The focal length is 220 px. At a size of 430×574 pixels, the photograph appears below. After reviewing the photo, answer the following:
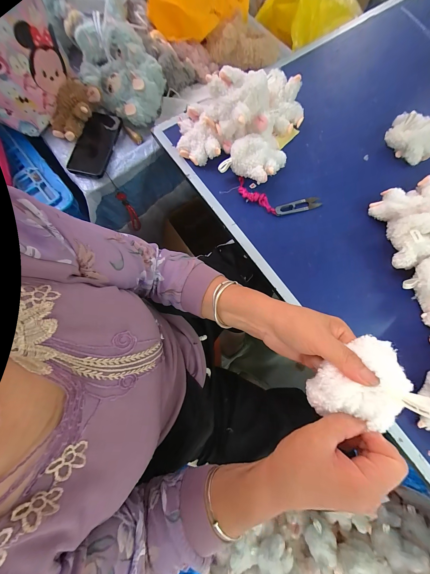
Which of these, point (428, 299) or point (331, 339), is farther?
point (428, 299)

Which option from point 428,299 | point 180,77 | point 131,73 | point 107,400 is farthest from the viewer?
point 180,77

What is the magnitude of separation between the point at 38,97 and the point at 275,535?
1.14 metres

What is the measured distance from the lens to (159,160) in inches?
20.59

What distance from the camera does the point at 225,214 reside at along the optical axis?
1.470 feet

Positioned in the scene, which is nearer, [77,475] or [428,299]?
[77,475]

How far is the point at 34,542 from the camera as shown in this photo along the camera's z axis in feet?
0.54

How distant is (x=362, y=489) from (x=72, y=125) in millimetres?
719

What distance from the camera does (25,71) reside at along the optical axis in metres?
0.41

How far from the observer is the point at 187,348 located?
43.6cm

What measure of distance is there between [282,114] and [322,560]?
3.302 feet

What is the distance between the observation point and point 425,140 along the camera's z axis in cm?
44.8

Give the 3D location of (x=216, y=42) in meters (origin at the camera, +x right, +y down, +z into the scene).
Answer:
(0.004, -0.539, 0.496)

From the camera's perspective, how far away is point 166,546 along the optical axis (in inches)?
10.22

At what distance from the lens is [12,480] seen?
0.16 meters

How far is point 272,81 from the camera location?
423 millimetres

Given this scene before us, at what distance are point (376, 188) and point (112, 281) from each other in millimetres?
538

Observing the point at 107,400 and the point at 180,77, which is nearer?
the point at 107,400

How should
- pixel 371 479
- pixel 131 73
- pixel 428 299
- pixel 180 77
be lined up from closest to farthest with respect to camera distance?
pixel 371 479, pixel 428 299, pixel 131 73, pixel 180 77

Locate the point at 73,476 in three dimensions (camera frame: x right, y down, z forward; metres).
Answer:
(-0.121, 0.162, 0.192)

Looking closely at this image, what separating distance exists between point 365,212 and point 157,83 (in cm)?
52.6

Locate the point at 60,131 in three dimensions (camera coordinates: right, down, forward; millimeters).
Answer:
(-335, -337, 486)

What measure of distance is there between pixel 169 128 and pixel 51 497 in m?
0.59
